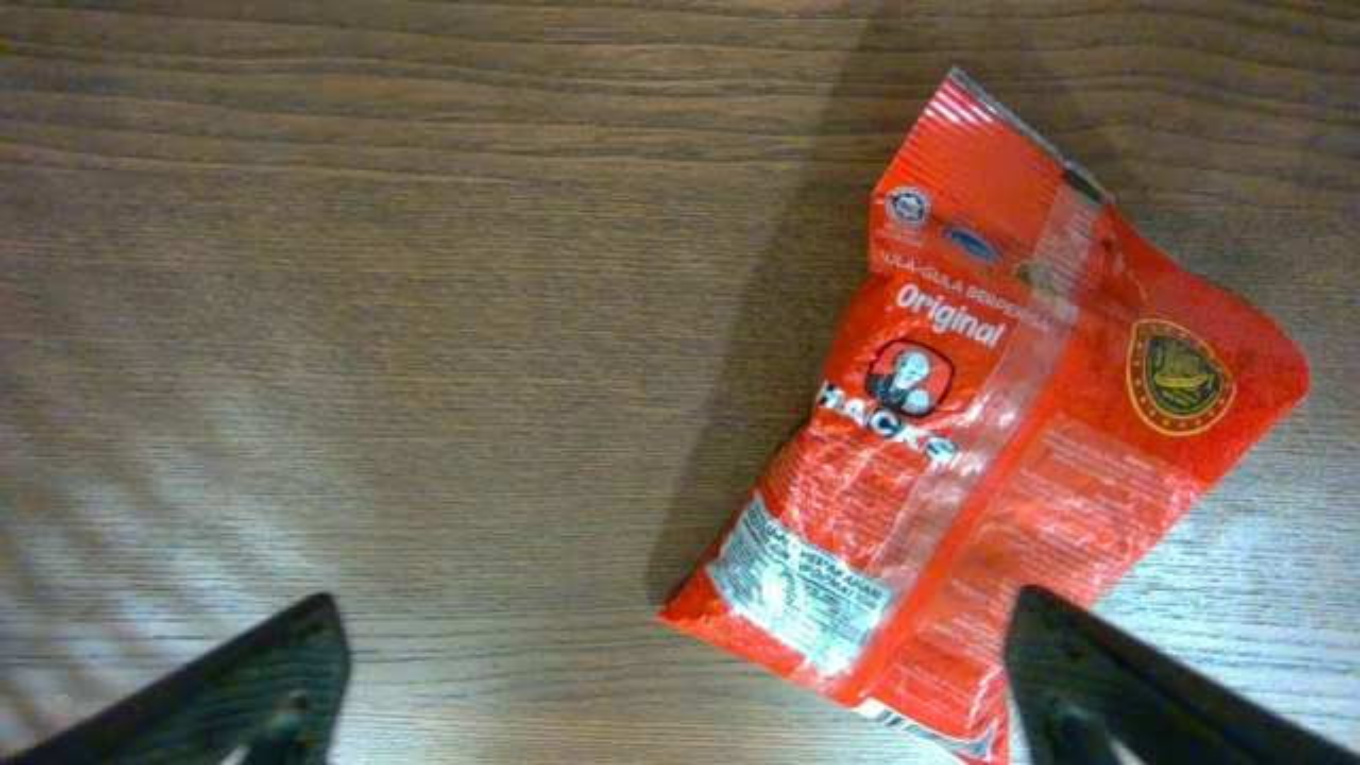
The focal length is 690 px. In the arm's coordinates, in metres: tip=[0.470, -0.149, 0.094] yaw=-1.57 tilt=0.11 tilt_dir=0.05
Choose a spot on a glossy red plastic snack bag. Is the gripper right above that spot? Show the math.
Glossy red plastic snack bag: at (1055, 385)
Spot straight below the gripper: (681, 380)
Offset right in the picture: about 0.084 m
Offset up in the picture: about 0.012 m
Picture right, in the arm's axes = (cos(yaw), sin(yaw)) = (cos(-1.57), sin(-1.57)) = (0.001, -1.000)
Picture up, in the arm's axes = (-sin(yaw), cos(yaw)) = (1.000, 0.001)
Move = offset right * picture right + offset up * picture up = 0.084 * (0.001, -1.000) + 0.012 * (1.000, 0.001) = (0.012, -0.084) m
Goal = tip + move = (0.470, -0.149) + (0.012, -0.084) = (0.482, -0.233) m
Distance to move = sqrt(0.012^2 + (-0.084)^2) = 0.085 m
Lined up (within 0.02 m)? 0.085 >= 0.02, so no
